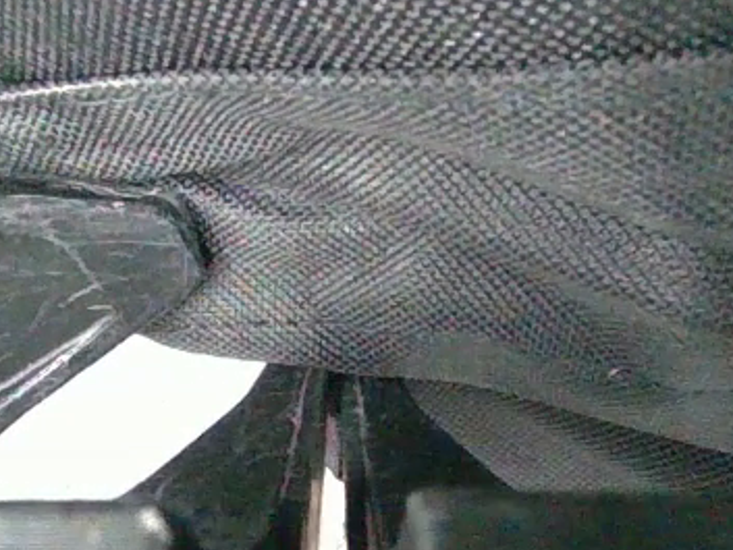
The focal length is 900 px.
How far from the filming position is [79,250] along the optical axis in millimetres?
102

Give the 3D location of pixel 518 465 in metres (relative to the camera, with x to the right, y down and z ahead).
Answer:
(0.021, 0.027, 0.128)

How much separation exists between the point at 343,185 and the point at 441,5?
27 millimetres

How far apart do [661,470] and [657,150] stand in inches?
2.35

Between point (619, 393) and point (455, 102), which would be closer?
point (455, 102)

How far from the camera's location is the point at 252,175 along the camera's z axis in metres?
0.098

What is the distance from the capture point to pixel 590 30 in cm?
7.1

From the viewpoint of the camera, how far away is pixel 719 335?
3.82 inches

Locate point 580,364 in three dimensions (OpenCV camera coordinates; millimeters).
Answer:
(26, 11, 109)

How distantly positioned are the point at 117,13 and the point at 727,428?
86 mm

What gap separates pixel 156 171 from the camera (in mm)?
98

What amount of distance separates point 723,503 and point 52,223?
0.082 metres

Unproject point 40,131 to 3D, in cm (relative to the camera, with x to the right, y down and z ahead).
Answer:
(-3.4, -1.5, 9.3)

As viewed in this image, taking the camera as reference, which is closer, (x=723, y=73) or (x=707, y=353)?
(x=723, y=73)

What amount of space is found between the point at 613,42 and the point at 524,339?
4.5cm

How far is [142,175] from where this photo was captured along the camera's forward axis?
9.9 cm

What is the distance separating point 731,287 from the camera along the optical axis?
0.299 ft

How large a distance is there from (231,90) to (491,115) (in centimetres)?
2.4

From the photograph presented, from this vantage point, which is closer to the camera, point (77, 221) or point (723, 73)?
point (723, 73)

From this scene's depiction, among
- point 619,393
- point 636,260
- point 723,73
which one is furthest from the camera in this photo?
point 619,393

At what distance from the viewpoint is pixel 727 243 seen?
8.6 centimetres

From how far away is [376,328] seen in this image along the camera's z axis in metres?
0.111

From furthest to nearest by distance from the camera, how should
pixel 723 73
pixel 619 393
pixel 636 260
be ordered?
pixel 619 393 > pixel 636 260 > pixel 723 73
